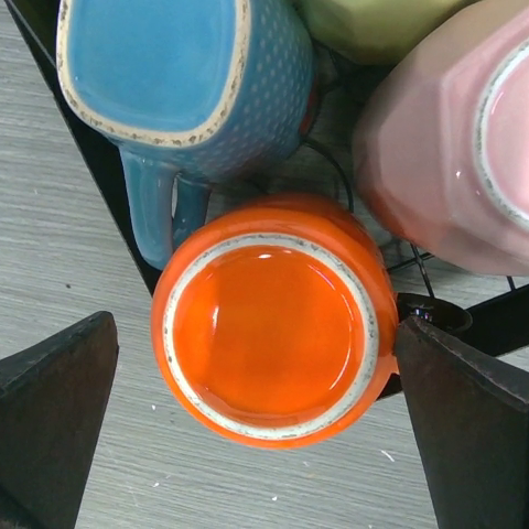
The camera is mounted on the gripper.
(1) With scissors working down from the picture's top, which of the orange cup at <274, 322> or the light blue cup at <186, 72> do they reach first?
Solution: The light blue cup
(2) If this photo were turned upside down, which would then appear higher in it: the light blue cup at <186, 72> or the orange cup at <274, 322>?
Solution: The orange cup
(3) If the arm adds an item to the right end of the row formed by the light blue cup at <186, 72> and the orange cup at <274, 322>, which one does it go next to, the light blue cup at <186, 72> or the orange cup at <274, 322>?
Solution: The orange cup
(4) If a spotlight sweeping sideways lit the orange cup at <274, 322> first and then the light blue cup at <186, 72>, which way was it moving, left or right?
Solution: Left
